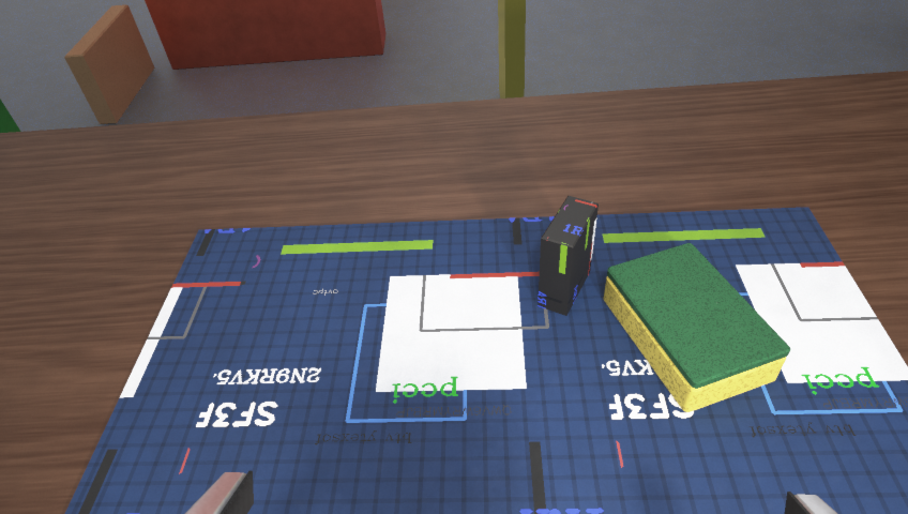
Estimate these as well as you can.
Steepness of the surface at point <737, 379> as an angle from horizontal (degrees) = 88 deg
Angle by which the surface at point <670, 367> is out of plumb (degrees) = 1 deg
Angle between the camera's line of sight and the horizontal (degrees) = 44 deg
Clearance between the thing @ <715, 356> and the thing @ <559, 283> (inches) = 0.6 inches
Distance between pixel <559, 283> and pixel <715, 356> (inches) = 3.5 inches
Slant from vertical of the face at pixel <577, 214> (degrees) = 90 deg
